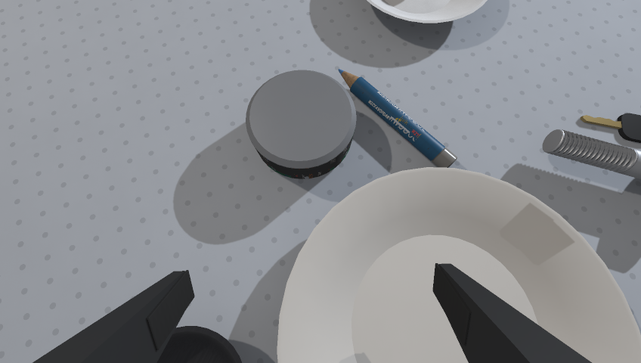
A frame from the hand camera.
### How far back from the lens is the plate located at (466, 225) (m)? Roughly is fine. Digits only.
0.19

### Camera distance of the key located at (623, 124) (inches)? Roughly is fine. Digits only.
9

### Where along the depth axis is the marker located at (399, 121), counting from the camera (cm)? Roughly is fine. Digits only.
21

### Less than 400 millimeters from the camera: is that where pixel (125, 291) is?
Yes

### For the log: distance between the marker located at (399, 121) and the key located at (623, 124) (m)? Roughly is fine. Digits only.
0.20

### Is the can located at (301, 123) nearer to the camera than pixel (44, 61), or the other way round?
can located at (301, 123)

